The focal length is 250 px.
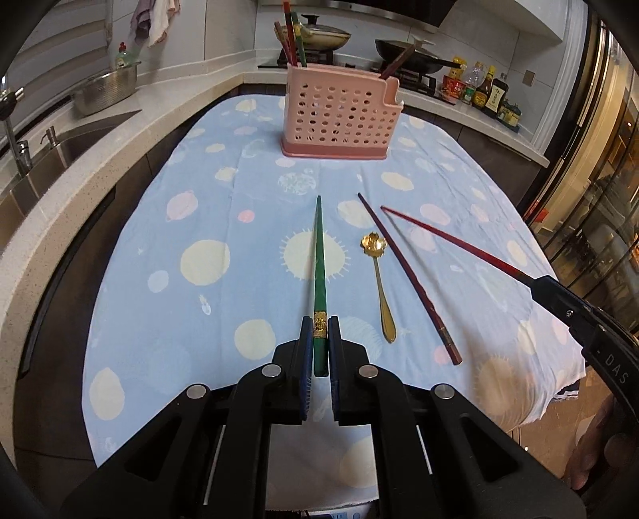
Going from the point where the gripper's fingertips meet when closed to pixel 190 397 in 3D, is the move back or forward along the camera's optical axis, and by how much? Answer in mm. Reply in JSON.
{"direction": "back", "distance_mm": 74}

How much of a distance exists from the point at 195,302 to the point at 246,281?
0.167 ft

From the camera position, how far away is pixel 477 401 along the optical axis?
0.536ft

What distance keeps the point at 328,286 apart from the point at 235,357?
0.105 m

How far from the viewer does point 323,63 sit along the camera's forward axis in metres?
0.780

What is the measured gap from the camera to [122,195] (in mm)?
273

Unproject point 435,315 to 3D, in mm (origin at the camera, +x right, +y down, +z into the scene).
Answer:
(113, 55, 217)

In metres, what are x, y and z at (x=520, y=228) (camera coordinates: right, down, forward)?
(0.392, -0.060, 0.360)

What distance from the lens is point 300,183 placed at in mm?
316

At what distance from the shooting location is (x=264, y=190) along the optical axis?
296mm

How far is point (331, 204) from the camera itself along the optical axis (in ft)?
0.975

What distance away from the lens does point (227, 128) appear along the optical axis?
402 millimetres

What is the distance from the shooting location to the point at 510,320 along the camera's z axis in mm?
224

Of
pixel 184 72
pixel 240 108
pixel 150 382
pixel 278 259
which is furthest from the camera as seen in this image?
pixel 184 72

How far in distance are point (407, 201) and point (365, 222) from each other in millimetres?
91

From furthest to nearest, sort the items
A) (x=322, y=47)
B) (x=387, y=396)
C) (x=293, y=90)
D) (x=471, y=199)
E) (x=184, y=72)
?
(x=322, y=47) → (x=184, y=72) → (x=471, y=199) → (x=293, y=90) → (x=387, y=396)

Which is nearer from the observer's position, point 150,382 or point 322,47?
point 150,382

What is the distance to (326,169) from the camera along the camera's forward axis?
13.70 inches

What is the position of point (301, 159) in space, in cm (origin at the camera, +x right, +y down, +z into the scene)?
(-2.8, -15.2, 35.5)

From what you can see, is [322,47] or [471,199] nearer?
[471,199]

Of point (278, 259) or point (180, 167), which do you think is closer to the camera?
point (278, 259)

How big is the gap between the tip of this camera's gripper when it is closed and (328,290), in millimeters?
92

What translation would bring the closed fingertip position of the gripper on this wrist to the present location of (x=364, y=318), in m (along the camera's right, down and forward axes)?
(0.039, 0.018, 0.078)

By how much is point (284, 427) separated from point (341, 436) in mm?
42

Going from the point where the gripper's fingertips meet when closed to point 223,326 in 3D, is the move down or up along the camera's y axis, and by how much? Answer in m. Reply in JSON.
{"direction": "down", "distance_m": 0.020}

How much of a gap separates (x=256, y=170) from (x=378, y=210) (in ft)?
0.573

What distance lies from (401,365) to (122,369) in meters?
0.239
